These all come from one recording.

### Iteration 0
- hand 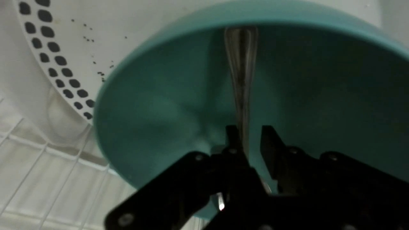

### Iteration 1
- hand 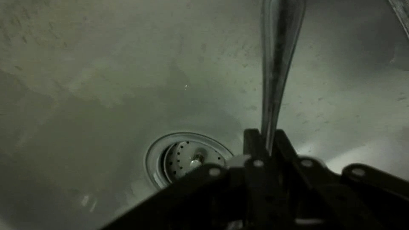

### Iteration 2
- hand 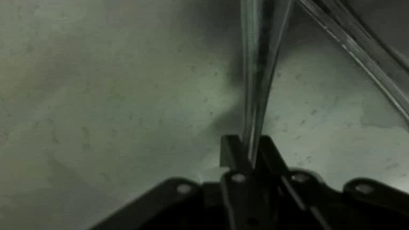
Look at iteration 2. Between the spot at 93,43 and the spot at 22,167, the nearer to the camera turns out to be the spot at 93,43.
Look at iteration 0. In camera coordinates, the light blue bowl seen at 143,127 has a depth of 15.2 centimeters.
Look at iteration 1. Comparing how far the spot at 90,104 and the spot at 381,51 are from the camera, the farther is the spot at 90,104.
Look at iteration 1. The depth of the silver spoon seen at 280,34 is 13.9 centimeters.
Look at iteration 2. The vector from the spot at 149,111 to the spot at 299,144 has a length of 8.0 centimeters.
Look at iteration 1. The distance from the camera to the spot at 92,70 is 30.0 centimeters.
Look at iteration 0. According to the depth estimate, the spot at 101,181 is 28.3 centimeters from the camera.
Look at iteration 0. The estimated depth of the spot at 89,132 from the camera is 28.7 centimeters.
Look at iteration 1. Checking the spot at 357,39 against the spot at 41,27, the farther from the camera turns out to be the spot at 41,27.
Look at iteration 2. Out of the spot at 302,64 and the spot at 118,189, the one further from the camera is the spot at 118,189.
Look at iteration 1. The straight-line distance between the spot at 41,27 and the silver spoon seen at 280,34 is 23.7 centimeters.
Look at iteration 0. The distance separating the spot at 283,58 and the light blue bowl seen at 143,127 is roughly 9.6 centimeters.
